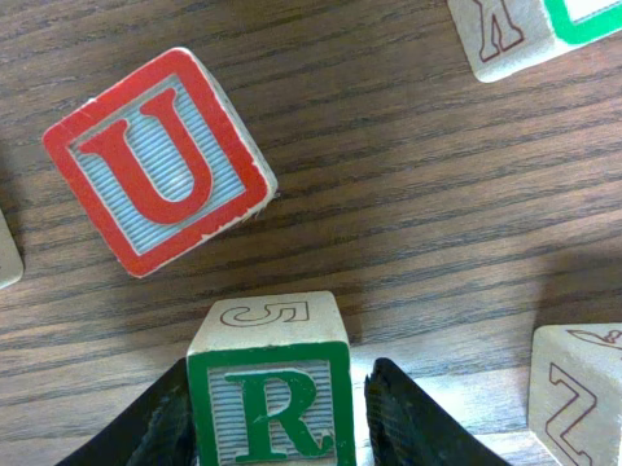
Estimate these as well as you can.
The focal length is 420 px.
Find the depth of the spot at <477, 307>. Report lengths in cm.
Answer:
10.8 cm
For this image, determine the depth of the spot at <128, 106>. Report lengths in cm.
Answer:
6.7 cm
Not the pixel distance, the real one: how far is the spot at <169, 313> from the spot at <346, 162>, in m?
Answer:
0.057 m
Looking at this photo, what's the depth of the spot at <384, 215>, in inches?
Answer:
4.0 in
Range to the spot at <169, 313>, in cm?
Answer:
10.3 cm
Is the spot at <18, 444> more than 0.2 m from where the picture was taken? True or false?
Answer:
False
